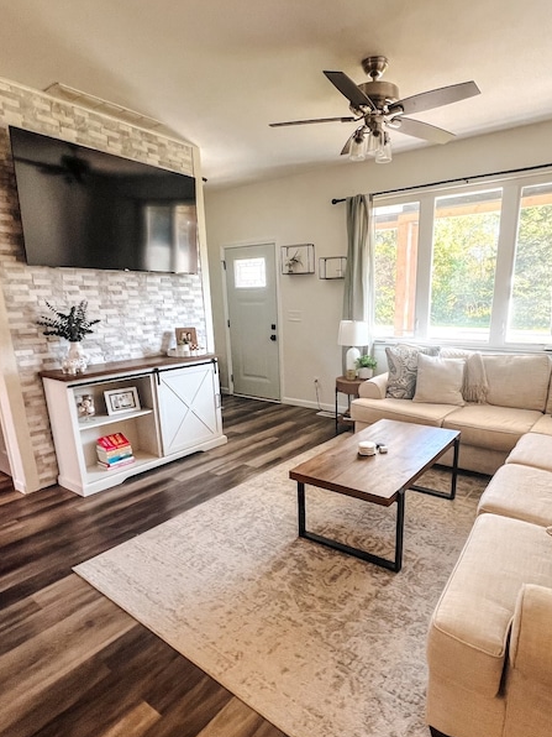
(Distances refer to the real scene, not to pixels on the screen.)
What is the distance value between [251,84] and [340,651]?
10.9 ft

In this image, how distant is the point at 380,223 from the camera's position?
448 centimetres

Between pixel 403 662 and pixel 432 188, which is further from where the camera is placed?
pixel 432 188

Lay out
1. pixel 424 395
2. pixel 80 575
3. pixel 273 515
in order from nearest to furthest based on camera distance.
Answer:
pixel 80 575
pixel 273 515
pixel 424 395

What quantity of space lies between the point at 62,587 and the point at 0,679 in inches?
20.7

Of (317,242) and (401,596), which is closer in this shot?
(401,596)

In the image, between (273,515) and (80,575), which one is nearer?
(80,575)

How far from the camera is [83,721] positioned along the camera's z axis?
141 cm

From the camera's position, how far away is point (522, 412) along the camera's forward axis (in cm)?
318

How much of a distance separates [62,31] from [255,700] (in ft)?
10.9

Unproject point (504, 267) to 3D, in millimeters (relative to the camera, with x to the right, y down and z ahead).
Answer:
(2107, -901, 3680)

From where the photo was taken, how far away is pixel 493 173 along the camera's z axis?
3689 mm

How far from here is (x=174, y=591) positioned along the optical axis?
2030mm

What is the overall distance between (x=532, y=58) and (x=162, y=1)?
2.12m

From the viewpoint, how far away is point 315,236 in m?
4.95

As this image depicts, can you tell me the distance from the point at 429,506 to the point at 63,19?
11.2ft

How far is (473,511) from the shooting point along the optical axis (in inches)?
102

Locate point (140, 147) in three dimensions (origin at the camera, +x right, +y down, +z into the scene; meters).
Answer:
(-1.12, -1.85, 3.87)

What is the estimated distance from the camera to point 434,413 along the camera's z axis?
10.7 feet

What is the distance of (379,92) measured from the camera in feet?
8.41

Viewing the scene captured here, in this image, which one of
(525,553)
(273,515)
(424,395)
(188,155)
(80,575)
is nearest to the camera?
(525,553)

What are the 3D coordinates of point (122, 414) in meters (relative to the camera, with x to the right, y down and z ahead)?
(-1.22, 0.40, 3.48)

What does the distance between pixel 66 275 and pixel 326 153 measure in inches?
106
